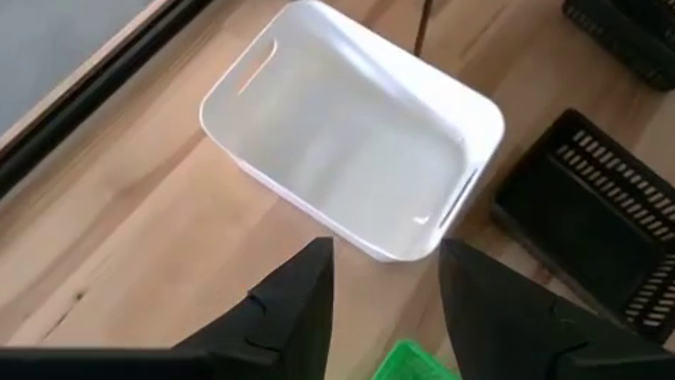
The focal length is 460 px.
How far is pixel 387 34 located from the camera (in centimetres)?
44.5

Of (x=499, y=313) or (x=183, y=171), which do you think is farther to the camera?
(x=183, y=171)

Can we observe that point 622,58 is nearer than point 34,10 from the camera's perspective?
Yes

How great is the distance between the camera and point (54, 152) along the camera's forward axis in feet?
1.34

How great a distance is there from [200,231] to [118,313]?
8.8 centimetres

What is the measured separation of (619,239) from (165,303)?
0.39 meters

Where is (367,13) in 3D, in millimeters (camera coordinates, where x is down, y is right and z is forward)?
(-177, 30, 452)

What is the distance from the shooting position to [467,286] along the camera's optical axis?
0.284 feet

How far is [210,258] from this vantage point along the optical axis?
0.38 meters

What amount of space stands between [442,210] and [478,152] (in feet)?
0.19

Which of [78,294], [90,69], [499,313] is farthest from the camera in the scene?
[90,69]

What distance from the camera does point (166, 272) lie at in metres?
0.38

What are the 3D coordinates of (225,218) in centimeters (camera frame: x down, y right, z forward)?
(2.4, -9.5, 39.1)

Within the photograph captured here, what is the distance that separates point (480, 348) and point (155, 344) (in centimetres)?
34.0

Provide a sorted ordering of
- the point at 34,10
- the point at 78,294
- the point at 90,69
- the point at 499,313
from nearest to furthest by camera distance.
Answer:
the point at 499,313
the point at 78,294
the point at 90,69
the point at 34,10

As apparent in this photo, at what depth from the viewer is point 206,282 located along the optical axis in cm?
37.6

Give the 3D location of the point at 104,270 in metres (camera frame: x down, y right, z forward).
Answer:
(0.066, -0.190, 0.378)

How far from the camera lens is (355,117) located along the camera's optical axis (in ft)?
1.37

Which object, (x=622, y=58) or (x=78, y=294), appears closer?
(x=78, y=294)

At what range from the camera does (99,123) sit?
1.364 feet

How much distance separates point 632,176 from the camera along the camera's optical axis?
1.197 ft

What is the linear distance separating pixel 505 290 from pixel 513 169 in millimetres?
309

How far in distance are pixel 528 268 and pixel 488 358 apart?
1.091 ft
